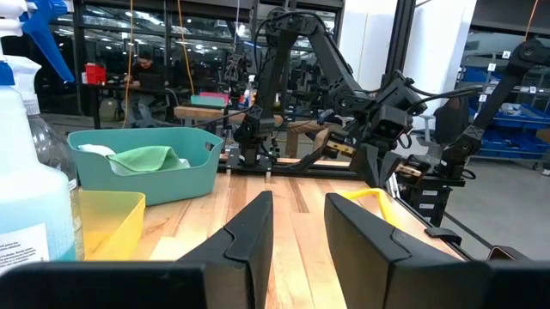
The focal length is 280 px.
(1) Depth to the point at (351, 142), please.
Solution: About 50.2cm.
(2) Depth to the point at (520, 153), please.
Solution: About 495.8cm.
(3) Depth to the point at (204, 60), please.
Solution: About 427.0cm.
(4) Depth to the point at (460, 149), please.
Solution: About 84.8cm.
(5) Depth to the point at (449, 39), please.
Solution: About 389.5cm.
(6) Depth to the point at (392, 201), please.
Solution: About 72.4cm.
